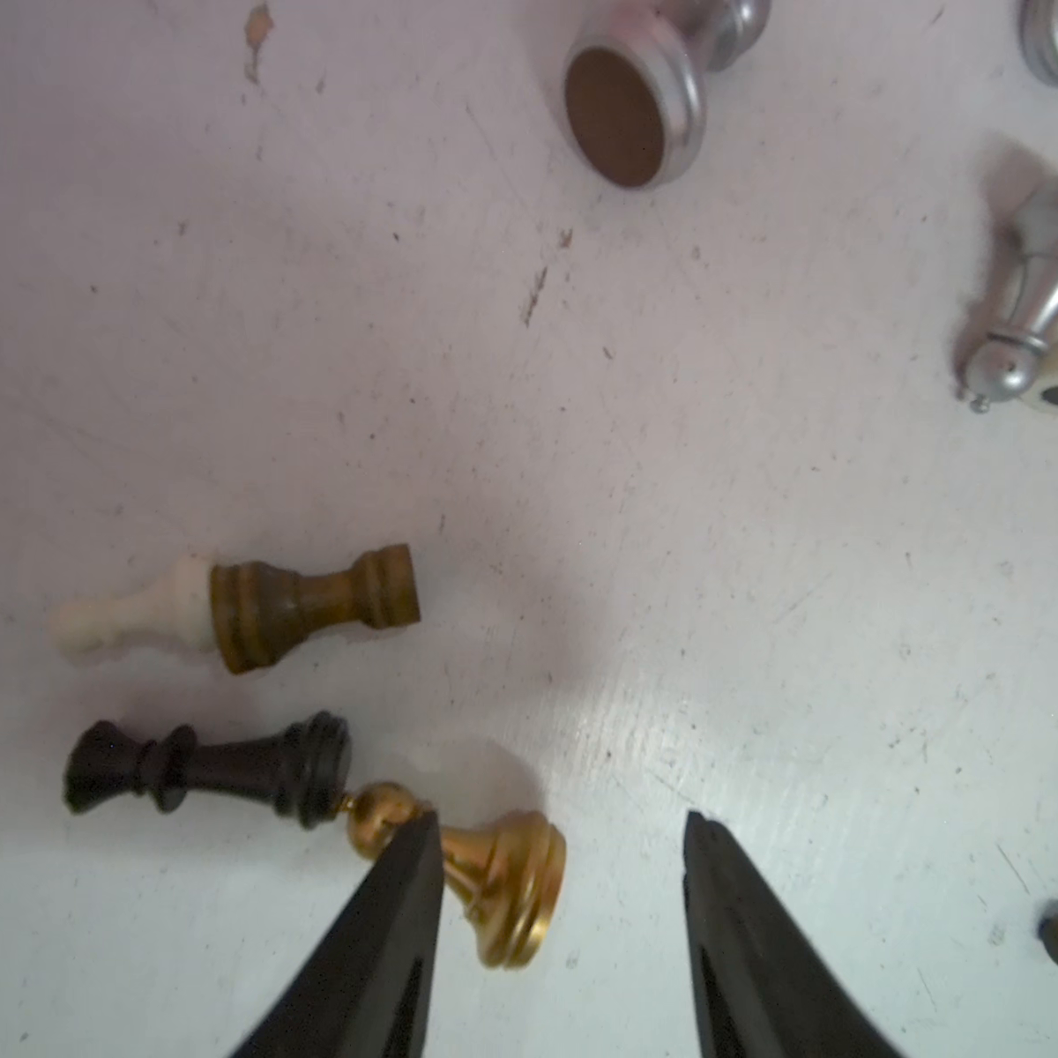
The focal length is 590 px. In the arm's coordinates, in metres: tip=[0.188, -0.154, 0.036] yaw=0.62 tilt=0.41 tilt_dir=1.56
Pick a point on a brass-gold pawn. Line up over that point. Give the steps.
Brass-gold pawn: pixel (503, 880)
Where the gripper would land: (523, 762)
Offset right in the image ≈ -0.006 m
Offset up in the image ≈ -0.013 m
Image right, in the arm's axes = (cos(yaw), sin(yaw)) = (cos(0.62), sin(0.62)) = (0.814, 0.581)
Image up, in the arm's axes = (-sin(yaw), cos(yaw)) = (-0.581, 0.814)
Move = offset right × image right + offset up × image up = -0.006 × (0.814, 0.581) + (-0.013) × (-0.581, 0.814) = (0.003, -0.014) m
New position = tip + move = (0.188, -0.154) + (0.003, -0.014) = (0.191, -0.168) m
Length of the move = √(0.003² + (-0.014)²) = 0.014 m
Lined up to begin with (within 0.02 m)? 0.014 < 0.02, so yes
